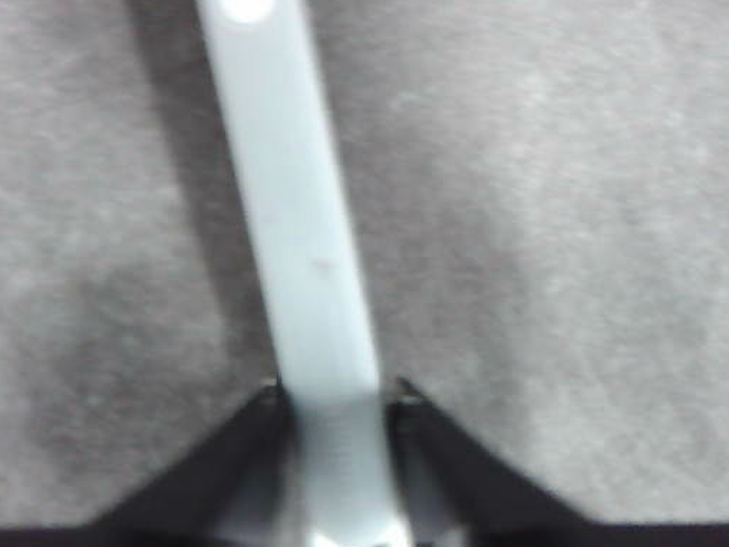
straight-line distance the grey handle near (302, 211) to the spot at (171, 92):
4.8 cm
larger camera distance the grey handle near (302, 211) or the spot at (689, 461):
the spot at (689, 461)
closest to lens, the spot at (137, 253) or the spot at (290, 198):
the spot at (290, 198)
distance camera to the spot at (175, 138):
14.0 cm
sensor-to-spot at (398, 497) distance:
11.9 cm
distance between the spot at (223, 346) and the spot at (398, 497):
4.8 cm
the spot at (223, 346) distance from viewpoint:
13.8 cm
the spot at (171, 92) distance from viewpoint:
14.1 cm
